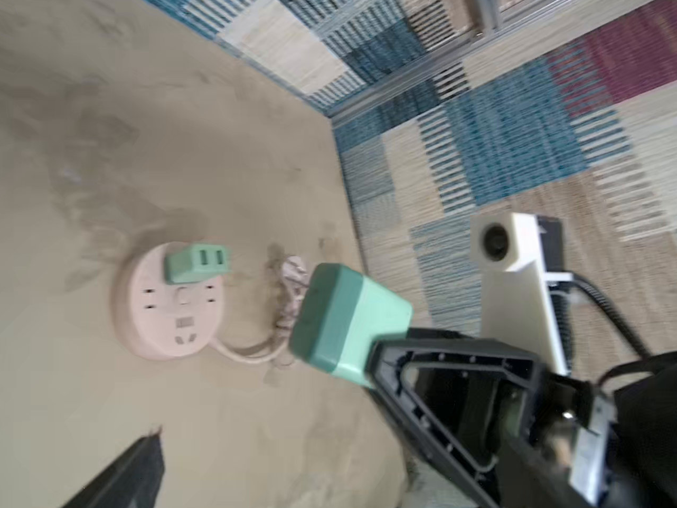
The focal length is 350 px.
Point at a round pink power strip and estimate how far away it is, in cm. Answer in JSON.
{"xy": [167, 319], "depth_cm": 32.3}
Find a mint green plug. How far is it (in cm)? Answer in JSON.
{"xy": [198, 262], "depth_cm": 32.9}
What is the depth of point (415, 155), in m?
0.758
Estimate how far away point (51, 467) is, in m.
0.243
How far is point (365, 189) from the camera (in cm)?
80.3
